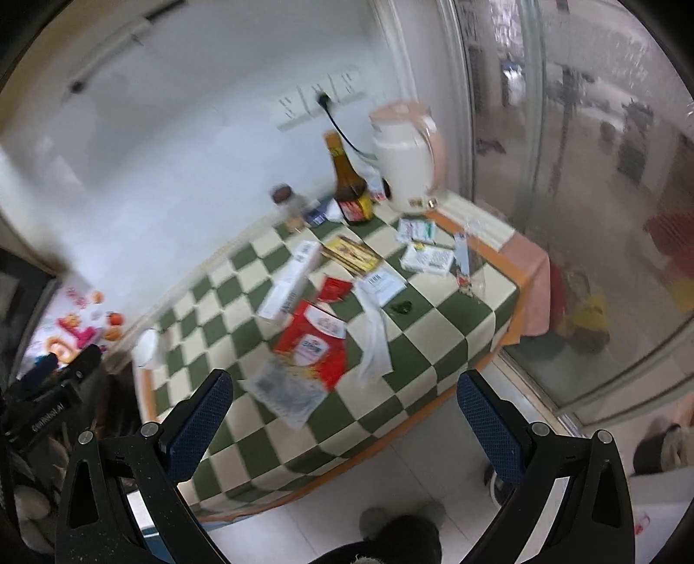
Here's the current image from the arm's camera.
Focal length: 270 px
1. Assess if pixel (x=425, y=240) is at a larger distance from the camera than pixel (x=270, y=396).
Yes
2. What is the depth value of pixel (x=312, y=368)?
Depth: 456 mm.
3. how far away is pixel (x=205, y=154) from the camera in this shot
Around 501 mm.
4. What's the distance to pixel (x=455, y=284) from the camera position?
481 mm, roughly.
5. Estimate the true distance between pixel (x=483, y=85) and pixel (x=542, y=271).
Looks like 451 mm.
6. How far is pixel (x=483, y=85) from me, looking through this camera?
The depth is 410 mm.
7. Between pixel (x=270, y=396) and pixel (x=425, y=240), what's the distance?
My estimate is 442 mm.
